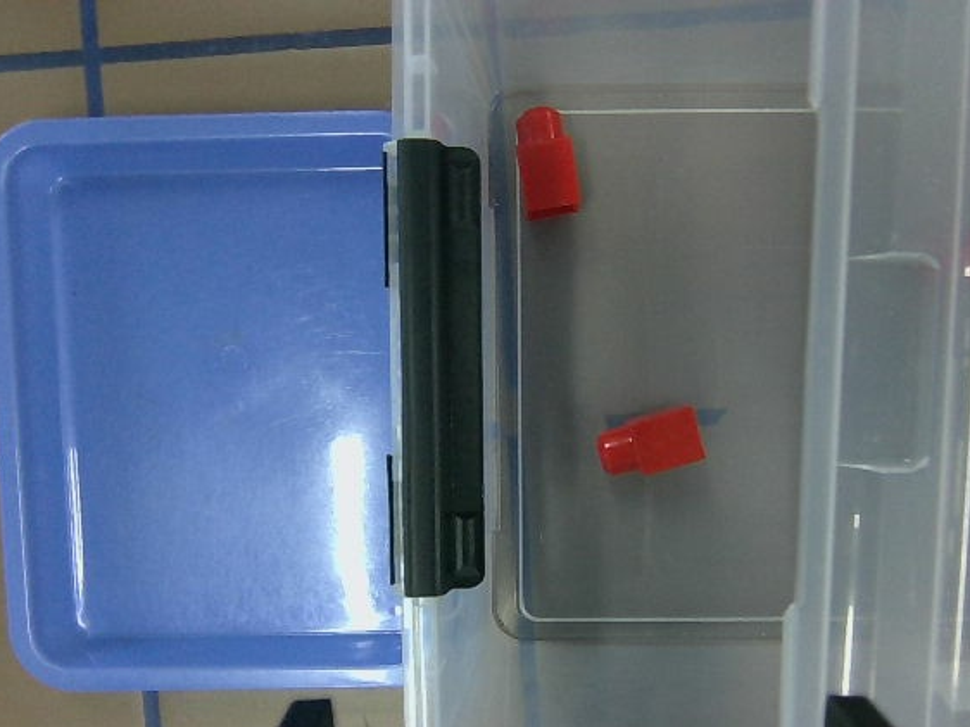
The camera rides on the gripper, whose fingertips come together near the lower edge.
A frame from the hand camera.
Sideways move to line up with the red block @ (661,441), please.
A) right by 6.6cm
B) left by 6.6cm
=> A
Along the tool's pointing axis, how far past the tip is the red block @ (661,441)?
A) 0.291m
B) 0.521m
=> A
